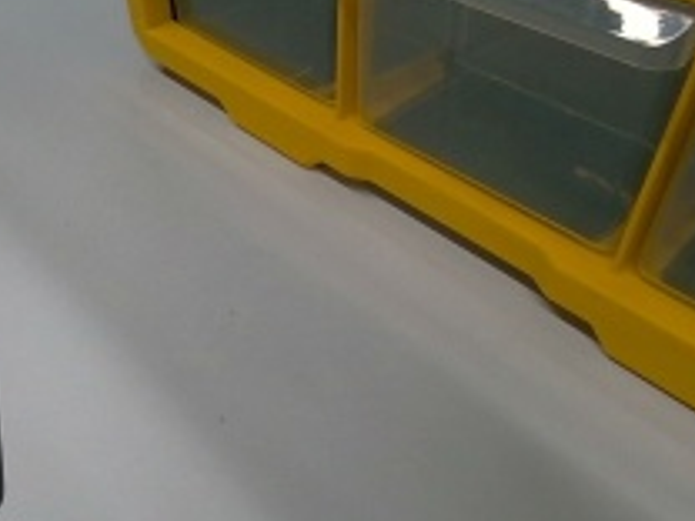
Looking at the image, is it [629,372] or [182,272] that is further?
[182,272]

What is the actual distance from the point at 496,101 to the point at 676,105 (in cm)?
5.7

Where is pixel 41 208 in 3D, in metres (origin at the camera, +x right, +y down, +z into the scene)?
(-0.126, -0.021, 0.291)

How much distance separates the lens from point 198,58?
1.089ft

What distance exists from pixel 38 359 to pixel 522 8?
0.183 metres

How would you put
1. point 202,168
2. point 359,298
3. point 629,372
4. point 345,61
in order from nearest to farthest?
point 629,372
point 359,298
point 345,61
point 202,168

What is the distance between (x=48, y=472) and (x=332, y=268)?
0.394ft

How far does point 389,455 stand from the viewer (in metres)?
0.211

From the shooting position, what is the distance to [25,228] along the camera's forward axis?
28.3cm

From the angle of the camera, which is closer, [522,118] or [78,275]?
[522,118]

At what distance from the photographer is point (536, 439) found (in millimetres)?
217

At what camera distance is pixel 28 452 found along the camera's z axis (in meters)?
0.208

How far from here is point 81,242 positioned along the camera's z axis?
27.7cm

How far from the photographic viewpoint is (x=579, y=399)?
227 millimetres

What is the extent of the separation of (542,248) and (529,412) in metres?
0.054

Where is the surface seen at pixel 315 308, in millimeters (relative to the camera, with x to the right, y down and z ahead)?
(-12, 17, 253)

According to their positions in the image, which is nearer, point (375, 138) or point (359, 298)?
point (359, 298)

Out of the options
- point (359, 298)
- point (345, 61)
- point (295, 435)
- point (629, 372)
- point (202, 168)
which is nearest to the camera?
point (295, 435)

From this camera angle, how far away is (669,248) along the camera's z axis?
0.220 m

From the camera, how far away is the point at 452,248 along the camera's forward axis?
27.7 cm

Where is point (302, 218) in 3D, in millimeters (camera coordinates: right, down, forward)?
(-18, -16, 288)

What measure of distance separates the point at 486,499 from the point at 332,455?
0.146 feet

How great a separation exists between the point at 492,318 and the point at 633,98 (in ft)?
0.269
